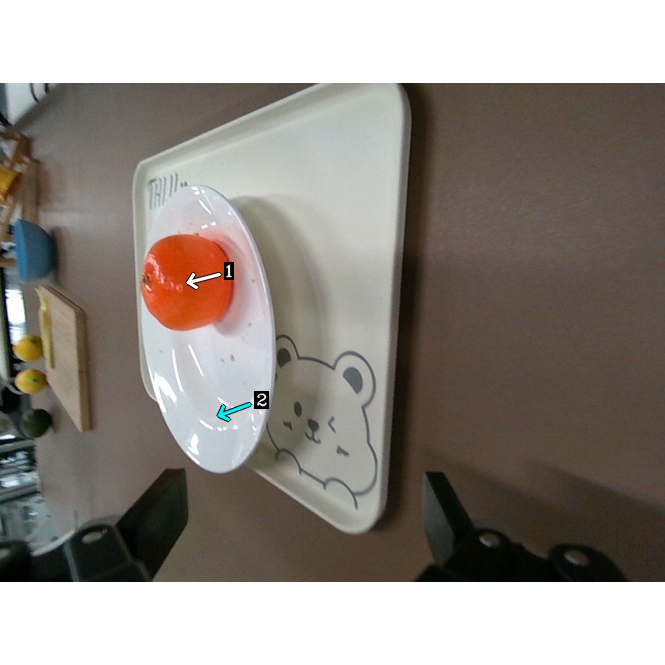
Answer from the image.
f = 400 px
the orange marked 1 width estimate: 6.6cm.
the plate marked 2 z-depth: 36.3cm.
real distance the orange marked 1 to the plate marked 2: 13.4cm.
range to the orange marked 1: 28.8cm.
